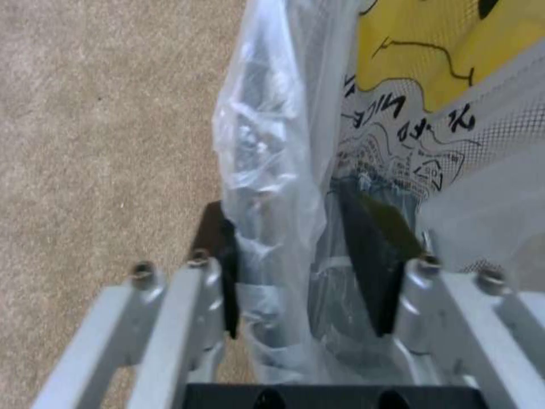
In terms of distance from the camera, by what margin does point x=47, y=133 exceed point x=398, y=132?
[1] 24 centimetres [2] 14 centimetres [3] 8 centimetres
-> [2] 14 centimetres
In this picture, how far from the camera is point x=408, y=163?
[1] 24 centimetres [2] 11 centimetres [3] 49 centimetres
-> [1] 24 centimetres
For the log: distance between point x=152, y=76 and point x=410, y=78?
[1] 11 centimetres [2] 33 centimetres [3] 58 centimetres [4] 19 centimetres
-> [2] 33 centimetres
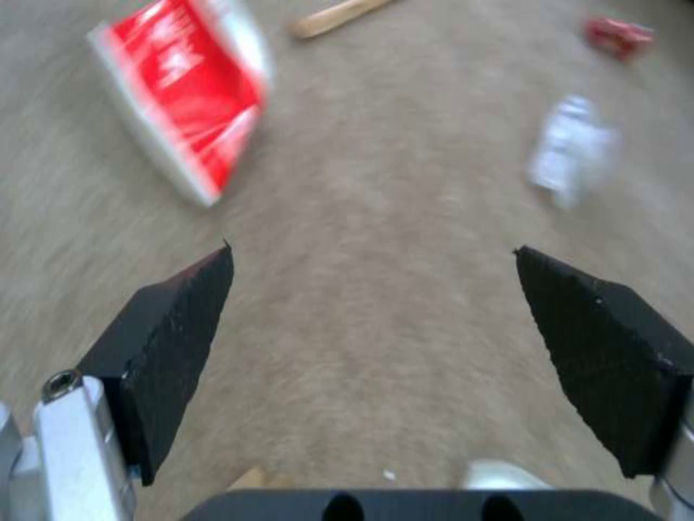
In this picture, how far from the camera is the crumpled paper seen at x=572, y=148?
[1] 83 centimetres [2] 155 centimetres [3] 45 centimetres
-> [3] 45 centimetres
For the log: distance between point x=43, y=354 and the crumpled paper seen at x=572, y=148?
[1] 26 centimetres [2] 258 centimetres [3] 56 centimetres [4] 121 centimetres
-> [3] 56 centimetres
